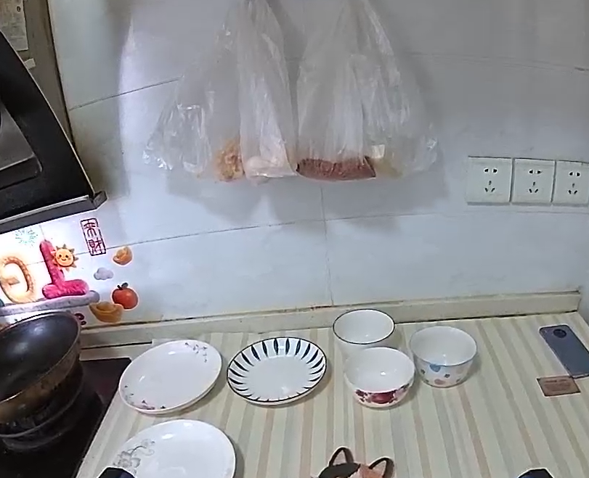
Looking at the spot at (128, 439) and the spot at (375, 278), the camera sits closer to the spot at (128, 439).
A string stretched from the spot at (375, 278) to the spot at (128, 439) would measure 55cm.
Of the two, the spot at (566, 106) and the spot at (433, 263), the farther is the spot at (433, 263).
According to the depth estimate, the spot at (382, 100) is 66cm from the camera.
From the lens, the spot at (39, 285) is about 93cm away.
